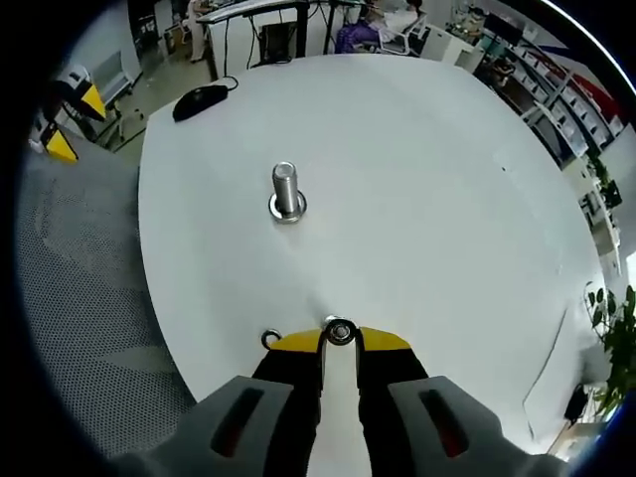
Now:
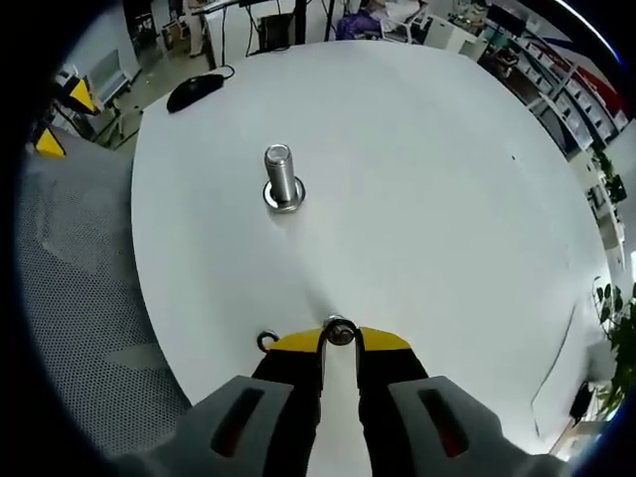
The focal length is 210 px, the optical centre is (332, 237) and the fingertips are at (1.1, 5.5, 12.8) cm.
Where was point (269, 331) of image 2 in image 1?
[273, 330]
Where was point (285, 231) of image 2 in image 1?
[288, 239]
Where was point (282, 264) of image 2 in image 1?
[285, 270]
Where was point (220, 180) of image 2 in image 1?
[226, 190]
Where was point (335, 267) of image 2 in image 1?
[333, 273]
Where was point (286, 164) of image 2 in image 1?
[291, 180]
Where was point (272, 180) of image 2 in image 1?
[278, 193]
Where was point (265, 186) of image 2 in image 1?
[270, 198]
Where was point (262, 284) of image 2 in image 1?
[266, 288]
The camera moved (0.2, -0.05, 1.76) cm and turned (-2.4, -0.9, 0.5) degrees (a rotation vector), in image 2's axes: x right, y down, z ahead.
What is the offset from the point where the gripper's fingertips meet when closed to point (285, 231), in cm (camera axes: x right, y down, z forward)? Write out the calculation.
Match in image 1: (288, 239)
Lens distortion: small
Corrected for the turn = (288, 239) rotated by (2.4, 0.9, -0.5) degrees = (291, 231)
Shift in x = 291 - 285 = 6 px, too small to triangulate
Depth by eye ≈ 18.5 cm
Right of the camera = (x - centre x) × depth / focal length = (285 - 332) × 18.5 / 210 = -4.1 cm
Down from the camera = (y - centre y) × depth / focal length = (231 - 237) × 18.5 / 210 = -0.5 cm
From the fingertips = (right, down, depth) - fingertips = (-4.1, -0.5, 18.5) - (1.1, 5.5, 12.8) = (-5.2, -6.0, 5.7) cm
Would the fingertips close on that exact spot? no
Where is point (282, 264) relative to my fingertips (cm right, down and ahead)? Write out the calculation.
Match in image 1: (285, 270)
Lens distortion: small
Corrected for the turn = (285, 270) rotated by (2.4, 0.9, -0.5) degrees = (289, 261)
Shift in x = 289 - 282 = 7 px, too small to triangulate
Depth by eye ≈ 17.4 cm
Right of the camera = (x - centre x) × depth / focal length = (282 - 332) × 17.4 / 210 = -4.1 cm
Down from the camera = (y - centre y) × depth / focal length = (264 - 237) × 17.4 / 210 = 2.2 cm
From the fingertips = (right, down, depth) - fingertips = (-4.1, 2.2, 17.4) - (1.1, 5.5, 12.8) = (-5.2, -3.3, 4.6) cm
Would the fingertips close on that exact spot? no
